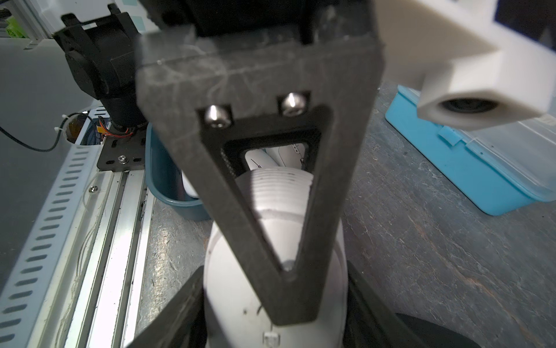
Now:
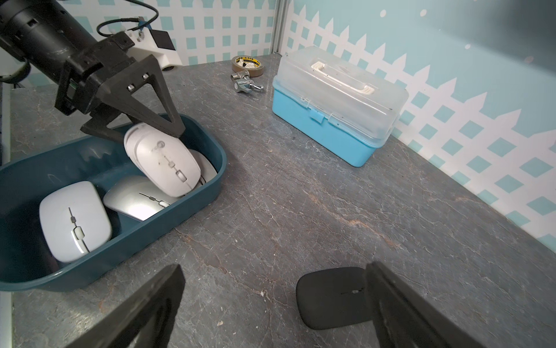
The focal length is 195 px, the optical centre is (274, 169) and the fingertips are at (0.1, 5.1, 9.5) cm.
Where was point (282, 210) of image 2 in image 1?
[379, 228]
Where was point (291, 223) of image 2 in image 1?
[387, 247]
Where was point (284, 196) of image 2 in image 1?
[384, 213]
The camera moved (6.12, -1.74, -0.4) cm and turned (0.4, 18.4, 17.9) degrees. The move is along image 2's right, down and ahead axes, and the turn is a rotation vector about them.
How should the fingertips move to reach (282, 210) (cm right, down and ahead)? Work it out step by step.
Match in image 1: (379, 228)
Lens distortion: small
With the camera's turn undone = (379, 228) rotated by (-0.4, -18.4, -17.9) degrees = (320, 200)
Parallax in x = 320 - 282 = 38 px
Pixels from centre = 320 - 274 = 46 px
Depth = (focal length * move right - pixels from centre * move ahead) / parallax = (195 * 6.12 - 46 * (-0.4)) / 38 = (1193.4 - (-18.4)) / 38 = 1211.8 / 38 = 31.9 cm
Right of the camera: about 1.3 cm
Down from the camera: about 6.3 cm
Offset = (right, down, depth) - fingertips = (1.3, 6.3, 31.9) - (0.1, 5.1, 9.5) = (1.2, 1.2, 22.4) cm
If I closed now, would that point be between the fingertips? no
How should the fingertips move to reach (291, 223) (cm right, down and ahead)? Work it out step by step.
Match in image 1: (387, 247)
Lens distortion: small
With the camera's turn undone = (387, 247) rotated by (-0.4, -18.4, -17.9) degrees = (331, 214)
Parallax in x = 331 - 291 = 40 px
Pixels from centre = 331 - 274 = 57 px
Depth = (focal length * move right - pixels from centre * move ahead) / parallax = (195 * 6.12 - 57 * (-0.4)) / 40 = (1193.4 - (-22.8)) / 40 = 1216.2 / 40 = 30.4 cm
Right of the camera: about 2.7 cm
Down from the camera: about 8.0 cm
Offset = (right, down, depth) - fingertips = (2.7, 8.0, 30.4) - (0.1, 5.1, 9.5) = (2.6, 2.9, 20.9) cm
If I closed now, would that point be between the fingertips? no
